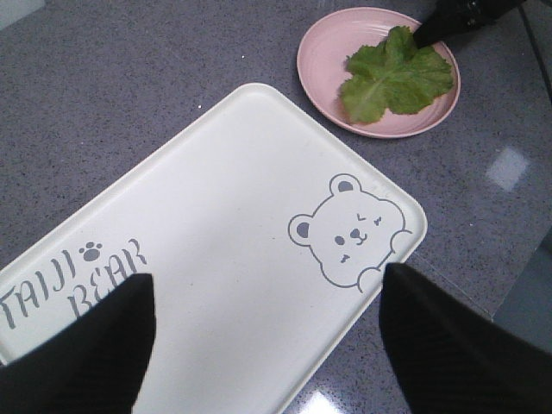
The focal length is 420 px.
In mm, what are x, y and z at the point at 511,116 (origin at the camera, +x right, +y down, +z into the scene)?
(305, -92, 533)

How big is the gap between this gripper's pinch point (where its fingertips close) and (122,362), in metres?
0.04

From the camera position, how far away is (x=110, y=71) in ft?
1.71

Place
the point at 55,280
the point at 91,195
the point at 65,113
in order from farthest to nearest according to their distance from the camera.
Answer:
1. the point at 65,113
2. the point at 91,195
3. the point at 55,280

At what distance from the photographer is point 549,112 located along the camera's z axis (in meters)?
0.54

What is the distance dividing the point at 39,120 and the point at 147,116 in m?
0.12

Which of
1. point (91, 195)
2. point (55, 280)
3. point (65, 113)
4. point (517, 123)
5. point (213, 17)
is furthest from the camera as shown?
point (213, 17)

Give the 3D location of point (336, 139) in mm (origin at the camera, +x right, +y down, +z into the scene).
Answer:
(80, -56, 478)

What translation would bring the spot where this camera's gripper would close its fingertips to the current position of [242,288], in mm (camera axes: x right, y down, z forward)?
(-22, 66, 291)

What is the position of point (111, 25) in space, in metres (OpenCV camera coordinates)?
(-0.199, -0.213, 0.556)

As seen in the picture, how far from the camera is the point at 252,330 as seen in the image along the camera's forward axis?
395 millimetres

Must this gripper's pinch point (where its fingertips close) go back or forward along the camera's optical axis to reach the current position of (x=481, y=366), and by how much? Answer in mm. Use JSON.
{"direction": "back", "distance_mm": 49}

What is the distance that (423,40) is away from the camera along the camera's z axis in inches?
21.06

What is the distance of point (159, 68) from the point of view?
528 mm

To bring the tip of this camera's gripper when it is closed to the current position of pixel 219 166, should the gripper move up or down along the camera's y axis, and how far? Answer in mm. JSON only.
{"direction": "up", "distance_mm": 55}

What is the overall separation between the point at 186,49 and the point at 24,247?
298 mm

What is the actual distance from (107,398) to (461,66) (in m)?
0.60

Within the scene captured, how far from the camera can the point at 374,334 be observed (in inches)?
15.94

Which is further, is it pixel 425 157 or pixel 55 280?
pixel 425 157

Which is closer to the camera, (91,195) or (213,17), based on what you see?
(91,195)

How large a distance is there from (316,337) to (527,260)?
0.24 meters

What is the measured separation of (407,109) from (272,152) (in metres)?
0.17

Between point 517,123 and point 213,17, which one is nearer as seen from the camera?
point 517,123

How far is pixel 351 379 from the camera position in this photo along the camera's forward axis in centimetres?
38.7

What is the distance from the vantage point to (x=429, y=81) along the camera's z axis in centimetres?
51.5

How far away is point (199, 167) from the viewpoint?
0.46 m

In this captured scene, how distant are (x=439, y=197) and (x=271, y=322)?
23.2 cm
